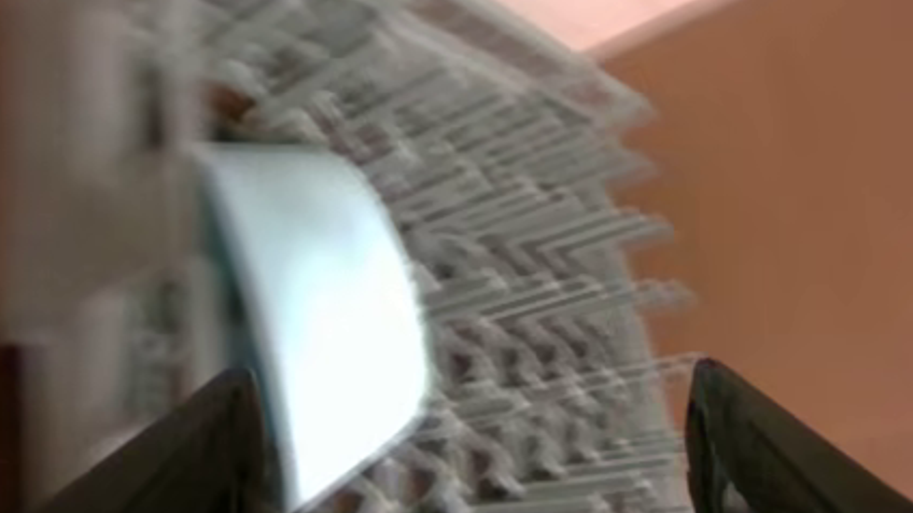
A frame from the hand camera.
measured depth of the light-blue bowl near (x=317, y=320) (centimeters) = 18.8
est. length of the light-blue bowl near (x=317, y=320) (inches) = 3.9
